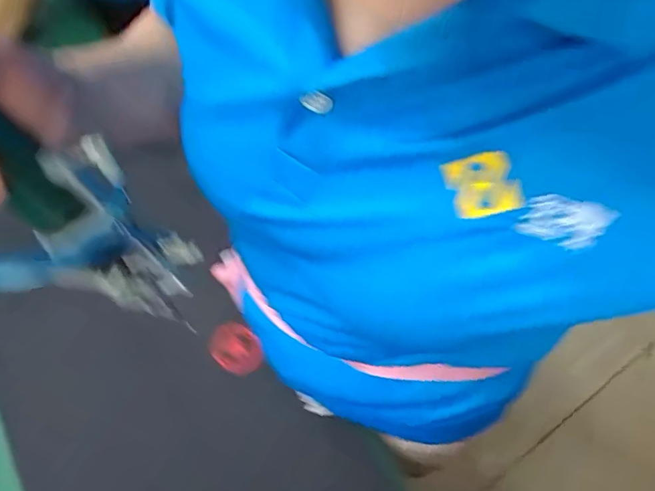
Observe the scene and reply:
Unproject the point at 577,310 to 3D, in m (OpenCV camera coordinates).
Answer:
(0.117, 0.030, 0.222)

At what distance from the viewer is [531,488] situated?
3.725 ft

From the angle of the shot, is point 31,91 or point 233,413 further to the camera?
point 233,413

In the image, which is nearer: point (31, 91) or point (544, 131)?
point (544, 131)

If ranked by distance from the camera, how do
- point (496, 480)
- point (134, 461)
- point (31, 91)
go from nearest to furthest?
point (31, 91), point (134, 461), point (496, 480)

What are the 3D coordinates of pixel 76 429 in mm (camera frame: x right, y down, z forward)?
(-315, 231, 584)

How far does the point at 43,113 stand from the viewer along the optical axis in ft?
0.794

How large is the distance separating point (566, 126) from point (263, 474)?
76.9 centimetres

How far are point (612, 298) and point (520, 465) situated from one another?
3.717ft

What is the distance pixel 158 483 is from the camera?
26.89 inches

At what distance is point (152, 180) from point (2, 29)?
0.539 meters

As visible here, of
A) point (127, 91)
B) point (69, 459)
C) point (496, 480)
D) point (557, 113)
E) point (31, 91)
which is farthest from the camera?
point (496, 480)

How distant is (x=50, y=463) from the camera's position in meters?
0.561

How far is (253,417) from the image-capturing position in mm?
790

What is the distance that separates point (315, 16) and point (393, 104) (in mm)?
48

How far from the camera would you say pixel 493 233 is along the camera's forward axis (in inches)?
8.18

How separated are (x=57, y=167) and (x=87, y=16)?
2.279 ft

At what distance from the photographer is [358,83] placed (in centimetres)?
19.7

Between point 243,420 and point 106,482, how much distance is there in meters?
0.220

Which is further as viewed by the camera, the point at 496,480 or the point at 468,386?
the point at 496,480

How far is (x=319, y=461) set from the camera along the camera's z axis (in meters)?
0.835

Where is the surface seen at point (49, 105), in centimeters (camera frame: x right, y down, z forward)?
(-14.6, -7.4, 24.5)

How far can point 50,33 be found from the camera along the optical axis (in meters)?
0.748
